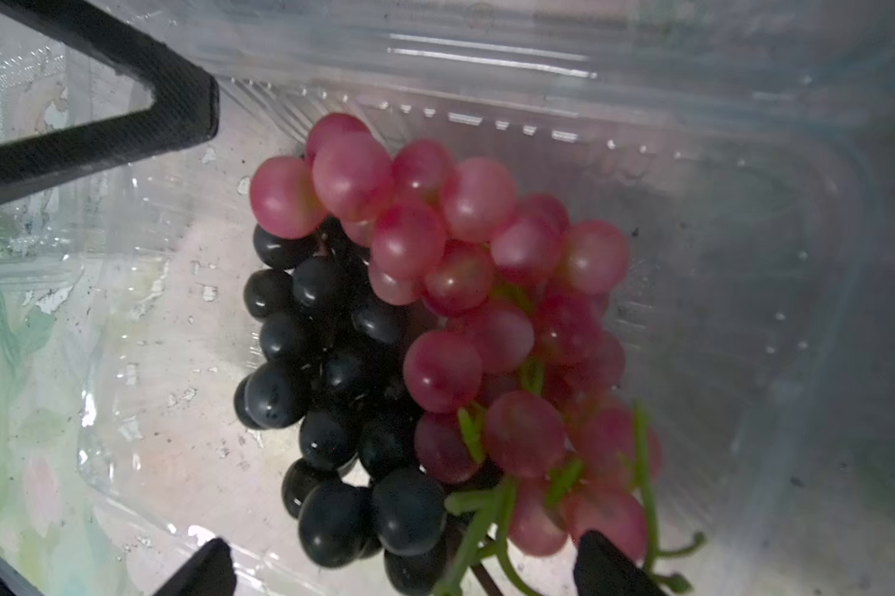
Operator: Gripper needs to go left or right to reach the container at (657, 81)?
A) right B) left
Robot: A
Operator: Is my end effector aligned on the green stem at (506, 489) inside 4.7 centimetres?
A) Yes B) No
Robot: A
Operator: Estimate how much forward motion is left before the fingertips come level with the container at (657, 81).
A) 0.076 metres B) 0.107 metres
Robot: A
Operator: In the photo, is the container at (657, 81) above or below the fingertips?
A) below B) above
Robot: B
